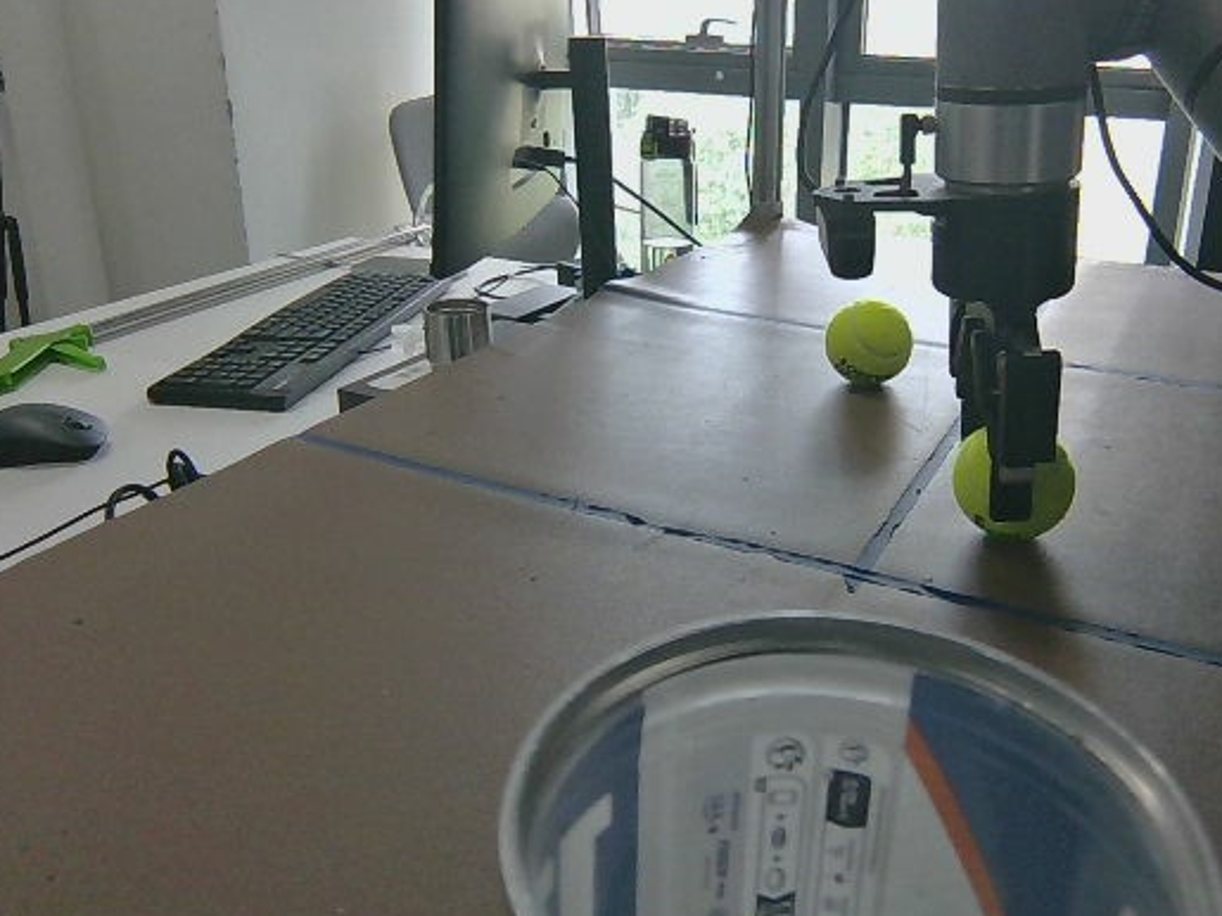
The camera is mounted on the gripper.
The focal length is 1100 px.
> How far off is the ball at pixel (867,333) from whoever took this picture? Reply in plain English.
The ball at pixel (867,333) has a depth from the camera of 834 mm.
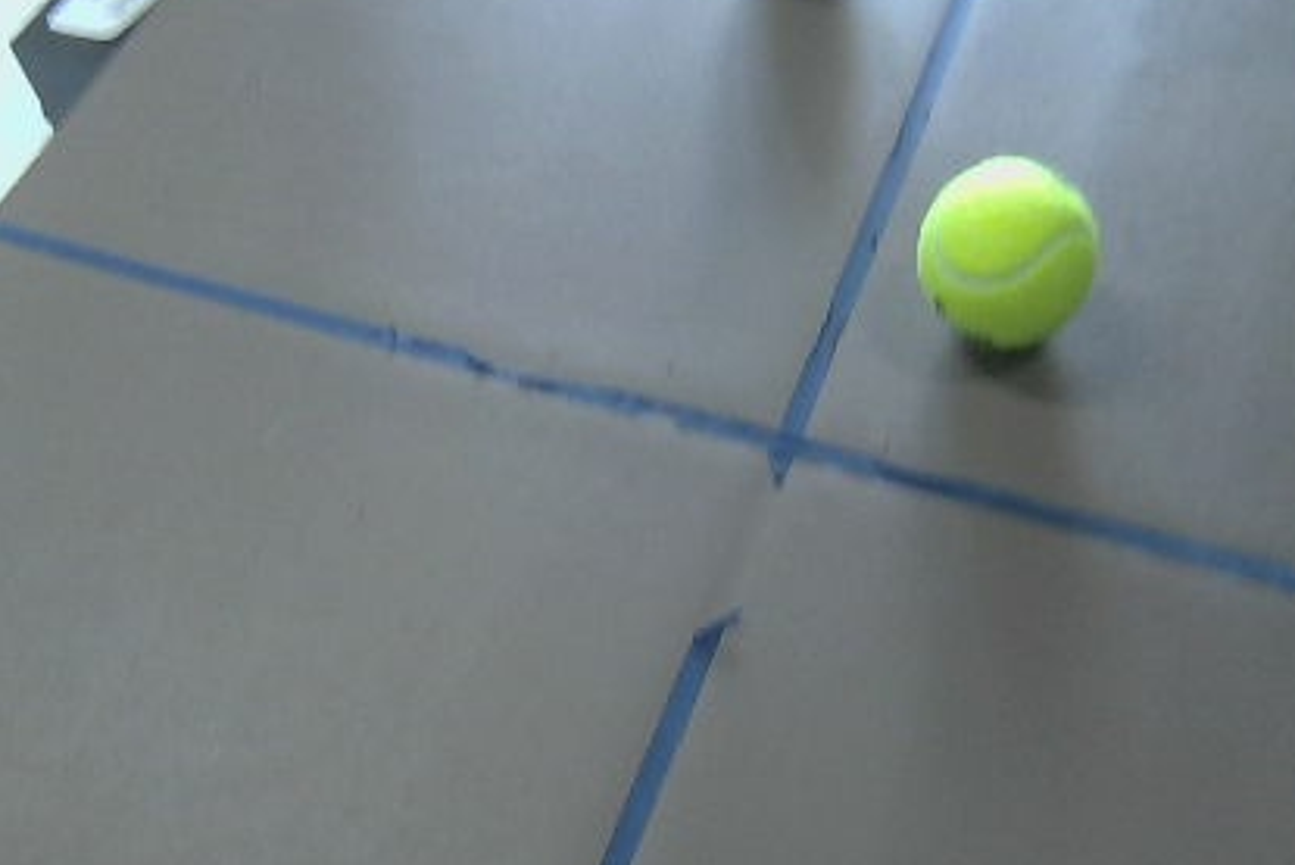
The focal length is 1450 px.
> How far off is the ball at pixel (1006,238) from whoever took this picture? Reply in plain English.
The ball at pixel (1006,238) has a depth from the camera of 542 mm.
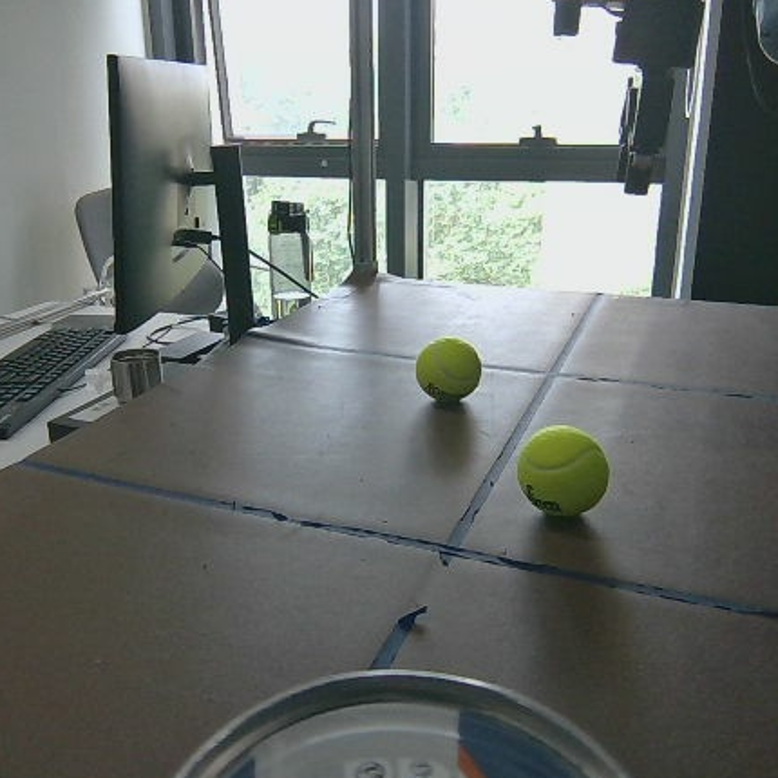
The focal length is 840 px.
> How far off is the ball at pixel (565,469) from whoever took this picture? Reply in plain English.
The ball at pixel (565,469) has a depth from the camera of 608 mm.
